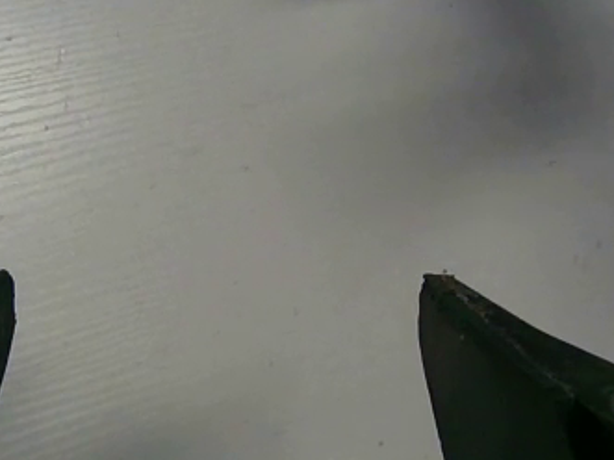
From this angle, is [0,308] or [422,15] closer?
[0,308]

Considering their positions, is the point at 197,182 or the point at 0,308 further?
the point at 197,182

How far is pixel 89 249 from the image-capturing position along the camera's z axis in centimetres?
26.0

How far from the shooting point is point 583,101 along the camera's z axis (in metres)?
0.409

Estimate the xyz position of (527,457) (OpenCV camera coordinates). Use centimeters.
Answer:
(2.8, 2.9, 9.7)

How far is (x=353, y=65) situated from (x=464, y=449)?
0.770 ft

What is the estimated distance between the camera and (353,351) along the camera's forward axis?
12.41 inches

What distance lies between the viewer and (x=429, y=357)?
0.144 m

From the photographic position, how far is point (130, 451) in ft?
0.856

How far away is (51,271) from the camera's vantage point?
252mm

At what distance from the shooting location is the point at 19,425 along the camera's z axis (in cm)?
24.2

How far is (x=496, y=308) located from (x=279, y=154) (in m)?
0.192

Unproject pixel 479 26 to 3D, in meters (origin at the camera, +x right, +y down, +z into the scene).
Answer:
(0.087, -0.103, 0.374)

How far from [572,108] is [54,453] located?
313 mm

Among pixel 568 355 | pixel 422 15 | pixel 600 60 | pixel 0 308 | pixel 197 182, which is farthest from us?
pixel 600 60

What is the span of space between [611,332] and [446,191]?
0.425 ft

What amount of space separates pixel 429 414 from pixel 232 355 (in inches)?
3.99

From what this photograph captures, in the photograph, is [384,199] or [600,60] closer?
[384,199]

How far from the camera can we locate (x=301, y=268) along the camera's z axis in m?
0.306

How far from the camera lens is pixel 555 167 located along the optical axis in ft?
1.287

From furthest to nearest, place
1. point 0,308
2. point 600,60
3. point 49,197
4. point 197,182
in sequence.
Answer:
point 600,60 > point 197,182 > point 49,197 > point 0,308

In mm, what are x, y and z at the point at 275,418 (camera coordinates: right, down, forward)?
(-13, 75, 293)
